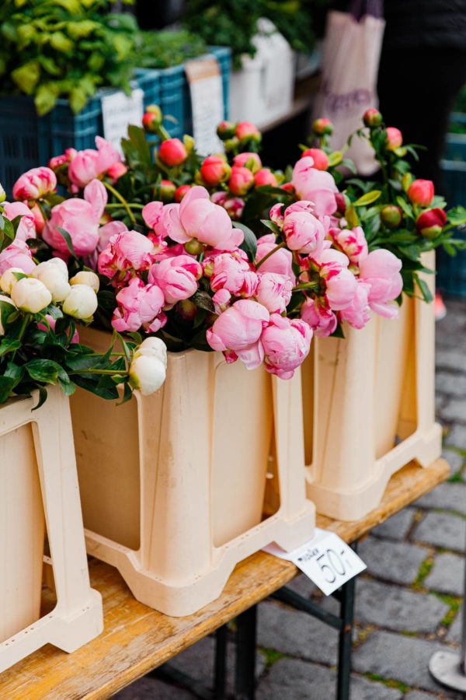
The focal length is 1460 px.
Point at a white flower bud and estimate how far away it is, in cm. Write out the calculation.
Location: (147, 373)
Edges: (147, 355), (147, 395)
Apparent size = 395 − 355 = 40 px
Actual size ≈ 4.8 cm
Depth = focal length × actual size ÷ apparent size = 1460 × 4.8 ÷ 40 = 175.2 cm
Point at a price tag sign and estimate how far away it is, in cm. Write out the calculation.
Location: (323, 560)
Edges: (264, 547), (363, 570)
Apparent size = √((363 − 264)² + (570 − 547)²) = 102 px
Actual size ≈ 15.2 cm
Depth = focal length × actual size ÷ apparent size = 1460 × 15.2 ÷ 102 = 217.6 cm
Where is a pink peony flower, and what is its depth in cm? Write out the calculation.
Location: (78, 221)
Edges: (57, 250), (102, 185)
Apparent size = √((102 − 57)² + (250 − 185)²) = 79 px
Actual size ≈ 11.0 cm
Depth = focal length × actual size ÷ apparent size = 1460 × 11.0 ÷ 79 = 203.3 cm
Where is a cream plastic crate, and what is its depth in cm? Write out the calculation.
Location: (189, 476)
Edges: (131, 590), (259, 369)
Apparent size = √((259 − 131)² + (590 − 369)²) = 255 px
Actual size ≈ 35.6 cm
Depth = focal length × actual size ÷ apparent size = 1460 × 35.6 ÷ 255 = 203.8 cm
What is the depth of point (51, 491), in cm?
187.5
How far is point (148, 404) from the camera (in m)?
1.938
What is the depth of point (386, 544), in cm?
360.0
